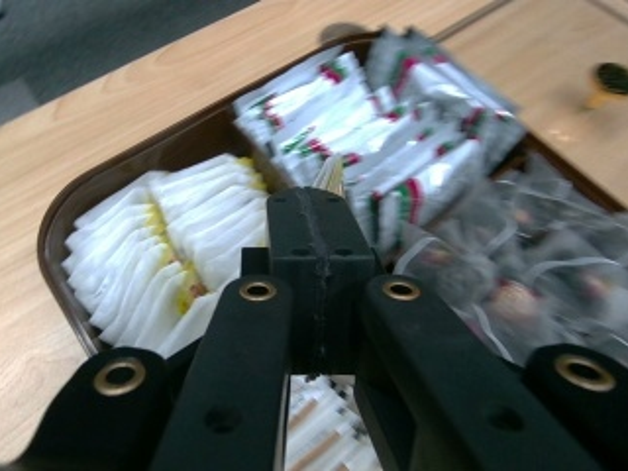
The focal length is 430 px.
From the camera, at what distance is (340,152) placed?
9.22 inches

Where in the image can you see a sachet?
(330, 177)

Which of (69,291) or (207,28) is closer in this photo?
(69,291)

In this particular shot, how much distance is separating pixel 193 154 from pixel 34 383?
156mm

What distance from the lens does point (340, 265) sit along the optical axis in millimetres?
90

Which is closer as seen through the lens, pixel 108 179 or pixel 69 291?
pixel 69 291

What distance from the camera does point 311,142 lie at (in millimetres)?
241

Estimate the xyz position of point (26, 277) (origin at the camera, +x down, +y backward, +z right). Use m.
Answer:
(0.026, -0.242, -0.175)

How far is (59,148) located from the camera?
0.286 m

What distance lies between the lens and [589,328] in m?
0.203

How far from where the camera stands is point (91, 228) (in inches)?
8.46

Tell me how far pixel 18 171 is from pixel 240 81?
0.174 m

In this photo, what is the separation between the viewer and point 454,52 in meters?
0.366

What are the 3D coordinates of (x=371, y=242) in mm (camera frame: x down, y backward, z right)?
(4, -238, 31)

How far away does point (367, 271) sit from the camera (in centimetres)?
9.1

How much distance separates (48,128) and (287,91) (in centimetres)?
18.1

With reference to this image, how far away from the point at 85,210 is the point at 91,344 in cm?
7.6
